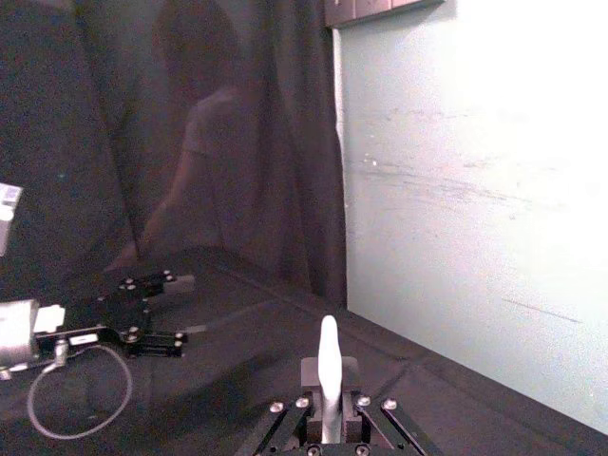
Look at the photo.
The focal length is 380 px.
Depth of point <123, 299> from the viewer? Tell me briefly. Seen from the camera, point <123, 299> lies at a depth of 392 millimeters.
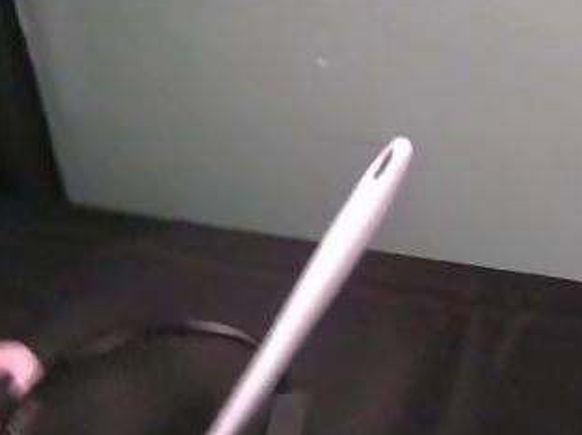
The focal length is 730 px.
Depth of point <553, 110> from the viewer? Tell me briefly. Seen from the camera, point <553, 110> lies at a depth of 712 millimeters.
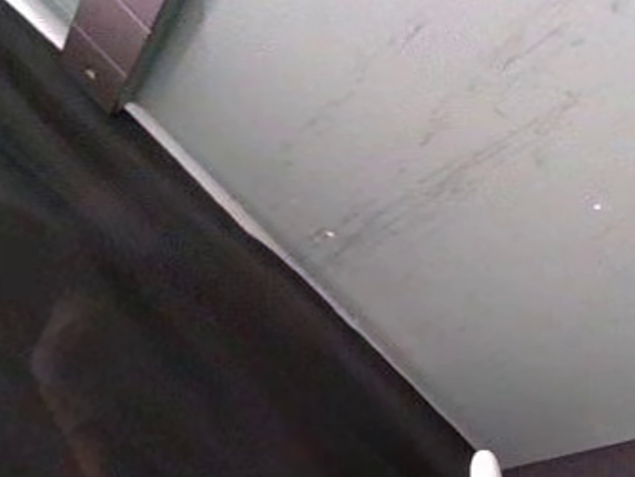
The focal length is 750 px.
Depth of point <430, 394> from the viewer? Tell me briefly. Seen from the camera, point <430, 394> lies at a depth of 1031 millimeters.
